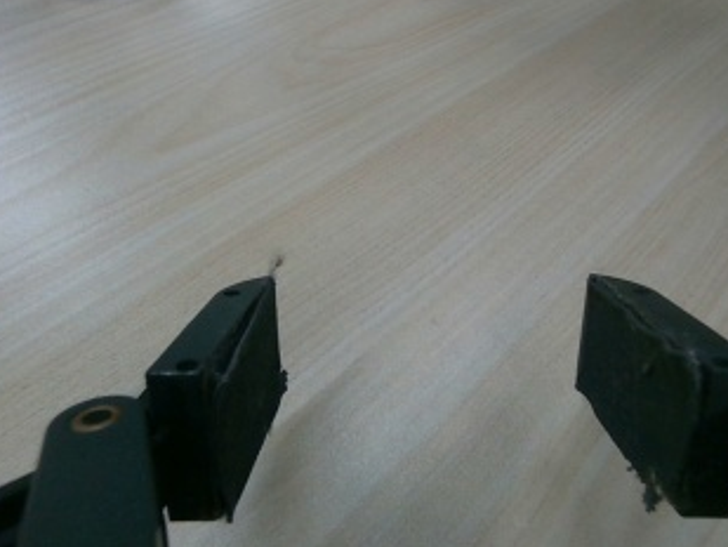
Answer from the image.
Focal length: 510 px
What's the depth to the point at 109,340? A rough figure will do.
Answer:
133 mm
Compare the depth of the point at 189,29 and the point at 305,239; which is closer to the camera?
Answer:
The point at 305,239
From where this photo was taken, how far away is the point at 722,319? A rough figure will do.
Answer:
134 mm
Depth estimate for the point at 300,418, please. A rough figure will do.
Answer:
119 mm
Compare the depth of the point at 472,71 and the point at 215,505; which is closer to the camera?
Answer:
The point at 215,505
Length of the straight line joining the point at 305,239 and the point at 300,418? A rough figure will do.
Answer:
57 mm
